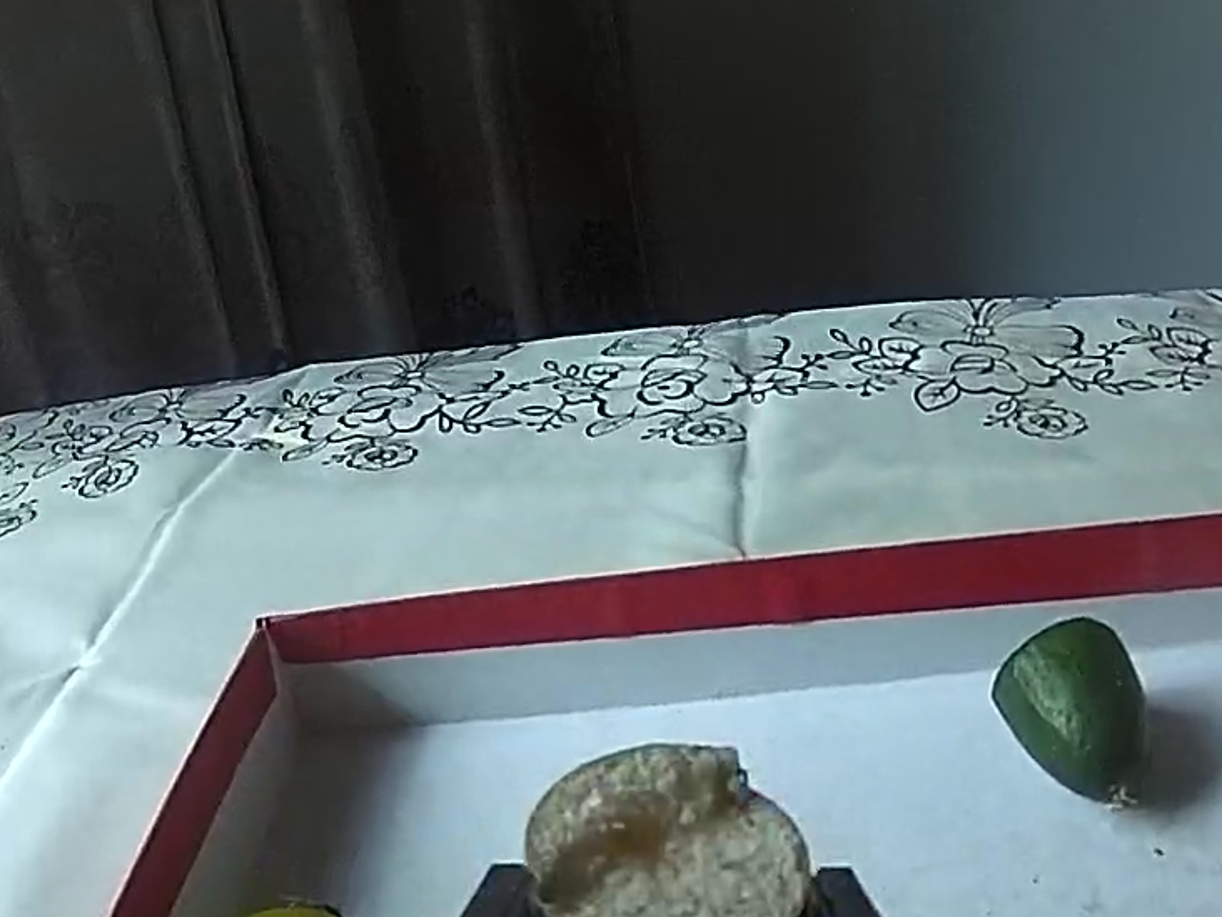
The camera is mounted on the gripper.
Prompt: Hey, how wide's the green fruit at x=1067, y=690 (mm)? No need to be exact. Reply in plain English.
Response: Side to side, the width of the green fruit at x=1067, y=690 is about 28 mm.

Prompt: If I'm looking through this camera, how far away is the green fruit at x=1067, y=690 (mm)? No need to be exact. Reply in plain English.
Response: By my estimate, the green fruit at x=1067, y=690 is 247 mm from the camera.

